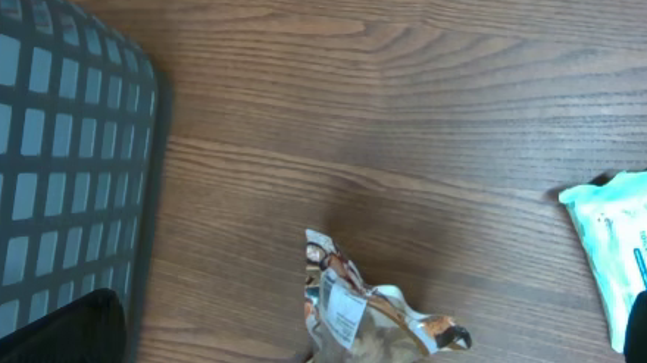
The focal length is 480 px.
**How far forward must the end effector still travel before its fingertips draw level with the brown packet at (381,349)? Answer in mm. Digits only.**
149

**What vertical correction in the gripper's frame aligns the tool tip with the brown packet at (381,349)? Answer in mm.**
down: 178

